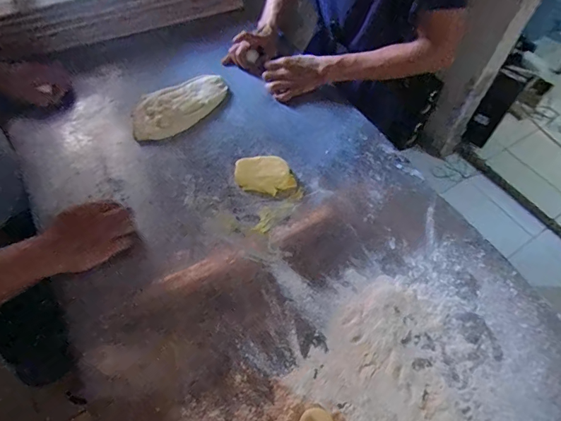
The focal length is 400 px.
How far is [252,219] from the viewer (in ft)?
2.150

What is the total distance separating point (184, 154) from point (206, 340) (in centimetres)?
34.3

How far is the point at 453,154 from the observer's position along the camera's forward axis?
6.763ft

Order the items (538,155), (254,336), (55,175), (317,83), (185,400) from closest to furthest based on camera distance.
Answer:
(185,400), (254,336), (55,175), (317,83), (538,155)

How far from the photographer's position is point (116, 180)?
0.700 metres

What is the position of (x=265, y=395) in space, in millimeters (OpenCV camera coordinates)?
(-20, 239, 511)

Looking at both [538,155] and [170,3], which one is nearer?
[170,3]

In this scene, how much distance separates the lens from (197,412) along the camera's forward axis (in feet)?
1.619

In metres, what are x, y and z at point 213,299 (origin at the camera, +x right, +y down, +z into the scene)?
(-0.097, 0.129, 0.578)

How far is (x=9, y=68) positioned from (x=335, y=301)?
936mm

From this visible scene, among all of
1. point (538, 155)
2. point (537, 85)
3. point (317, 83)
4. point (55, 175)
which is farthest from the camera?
point (537, 85)

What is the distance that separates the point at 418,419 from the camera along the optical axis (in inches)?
19.73

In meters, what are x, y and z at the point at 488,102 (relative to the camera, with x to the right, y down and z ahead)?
(1.018, -0.527, 1.940)

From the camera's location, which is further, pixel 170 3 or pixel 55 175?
pixel 170 3

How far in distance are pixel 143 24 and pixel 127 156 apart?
0.435 metres

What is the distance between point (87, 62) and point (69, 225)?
573 mm

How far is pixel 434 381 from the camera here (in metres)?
0.536

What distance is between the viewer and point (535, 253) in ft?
5.580

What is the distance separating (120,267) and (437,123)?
1.729 metres

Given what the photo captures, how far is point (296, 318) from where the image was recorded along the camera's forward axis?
1.877 ft

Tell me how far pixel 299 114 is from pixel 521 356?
57.0 centimetres

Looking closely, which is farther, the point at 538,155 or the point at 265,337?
the point at 538,155

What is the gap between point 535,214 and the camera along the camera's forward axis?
6.242ft
